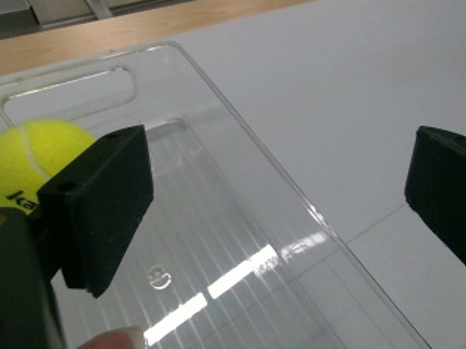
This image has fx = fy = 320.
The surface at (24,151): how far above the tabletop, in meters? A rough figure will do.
0.06 m
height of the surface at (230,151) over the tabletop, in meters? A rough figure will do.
0.00 m
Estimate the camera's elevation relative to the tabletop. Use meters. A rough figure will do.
0.21 m
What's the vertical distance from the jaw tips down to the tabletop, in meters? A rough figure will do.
0.13 m
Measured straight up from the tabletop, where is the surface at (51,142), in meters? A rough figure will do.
0.06 m
